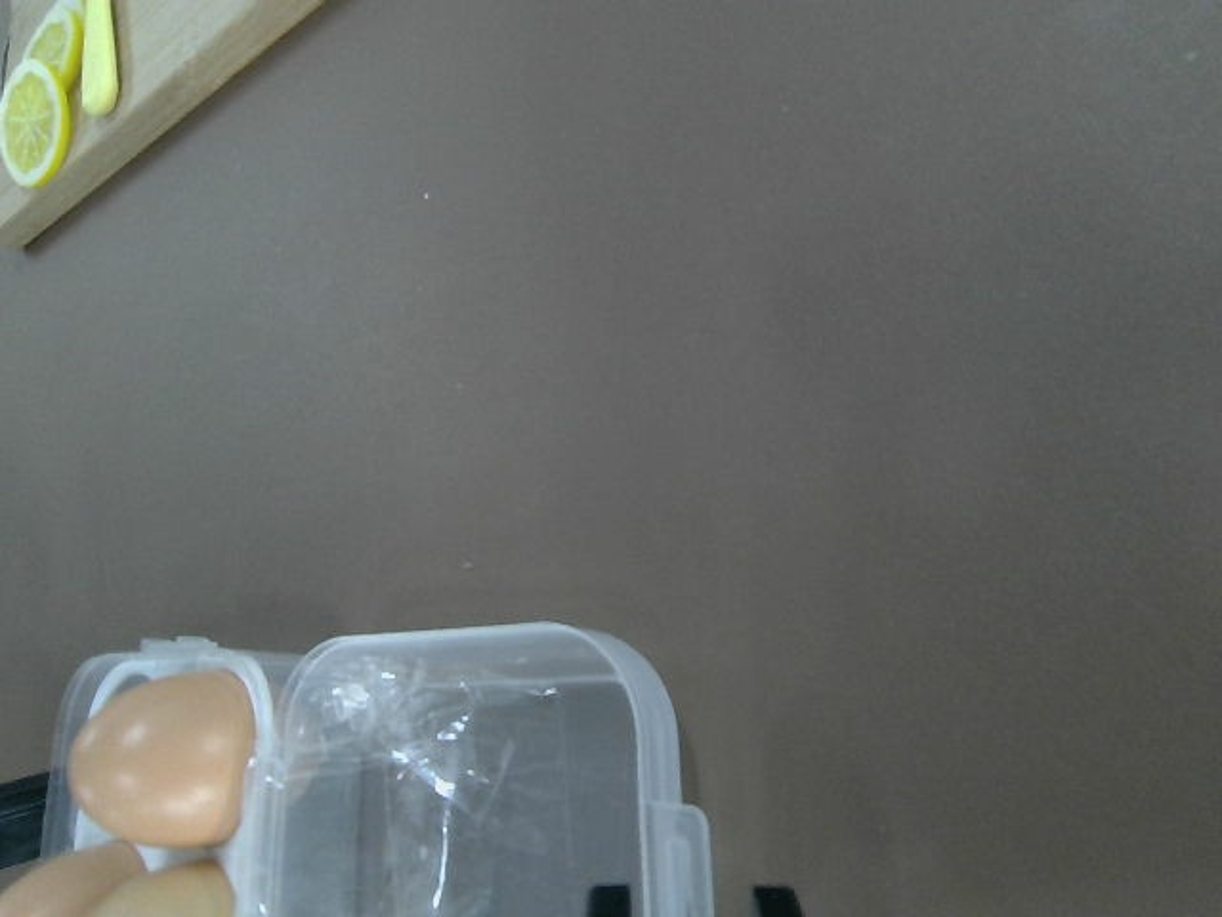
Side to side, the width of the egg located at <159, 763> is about 4.5 cm.
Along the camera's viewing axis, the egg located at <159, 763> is 20.8 cm out.
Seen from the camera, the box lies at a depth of 21.7 cm.
